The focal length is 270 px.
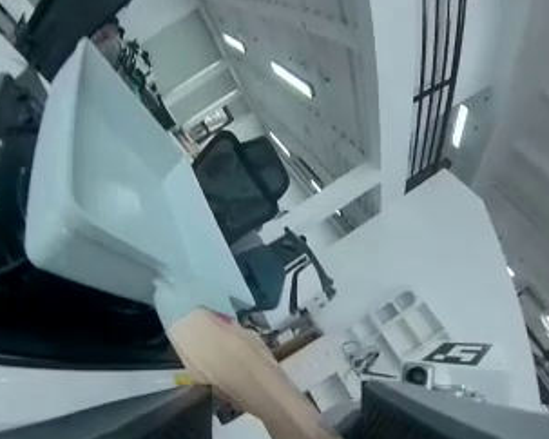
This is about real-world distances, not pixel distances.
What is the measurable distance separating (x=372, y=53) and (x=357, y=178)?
148.4 cm

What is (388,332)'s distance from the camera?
9.370 ft

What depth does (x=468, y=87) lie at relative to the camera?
3.010 m

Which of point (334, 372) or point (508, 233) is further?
point (508, 233)

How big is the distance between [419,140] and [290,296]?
2634 mm

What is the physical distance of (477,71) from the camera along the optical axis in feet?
9.347

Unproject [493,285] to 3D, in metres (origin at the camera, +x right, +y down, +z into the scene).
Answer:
(2.693, 0.773, 2.746)

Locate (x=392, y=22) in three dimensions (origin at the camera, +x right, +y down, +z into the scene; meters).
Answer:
(0.888, -1.530, 1.779)

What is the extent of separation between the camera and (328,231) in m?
5.157

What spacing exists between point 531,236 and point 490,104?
10.382 ft

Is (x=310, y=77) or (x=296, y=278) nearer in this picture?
(x=296, y=278)

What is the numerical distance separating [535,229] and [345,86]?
5047 millimetres

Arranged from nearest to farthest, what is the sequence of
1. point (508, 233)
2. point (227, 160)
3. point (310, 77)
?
1. point (227, 160)
2. point (310, 77)
3. point (508, 233)

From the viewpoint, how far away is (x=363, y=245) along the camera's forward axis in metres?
3.633

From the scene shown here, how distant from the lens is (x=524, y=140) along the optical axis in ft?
12.571

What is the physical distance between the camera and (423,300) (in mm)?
2916

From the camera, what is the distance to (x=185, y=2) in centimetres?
464.0
